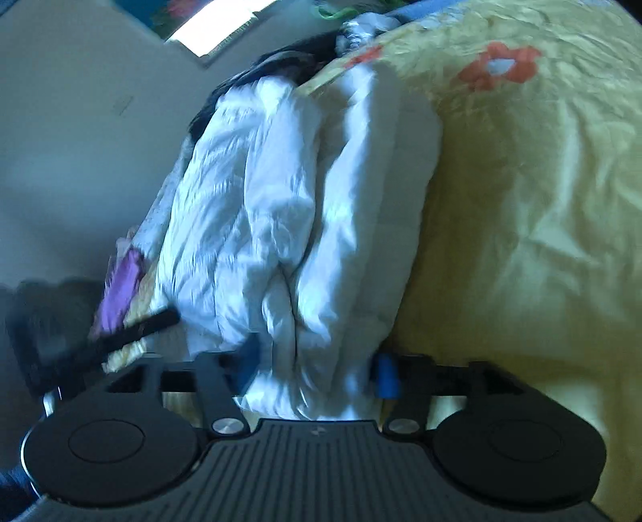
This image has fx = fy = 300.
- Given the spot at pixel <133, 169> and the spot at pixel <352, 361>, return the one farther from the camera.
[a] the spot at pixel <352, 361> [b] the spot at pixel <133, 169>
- b
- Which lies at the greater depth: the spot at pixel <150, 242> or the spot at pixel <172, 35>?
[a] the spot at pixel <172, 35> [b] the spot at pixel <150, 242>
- a
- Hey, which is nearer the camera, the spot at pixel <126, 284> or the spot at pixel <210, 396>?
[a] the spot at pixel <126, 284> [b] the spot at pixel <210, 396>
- b
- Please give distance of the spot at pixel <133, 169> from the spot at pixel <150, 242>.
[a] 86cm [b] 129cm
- b
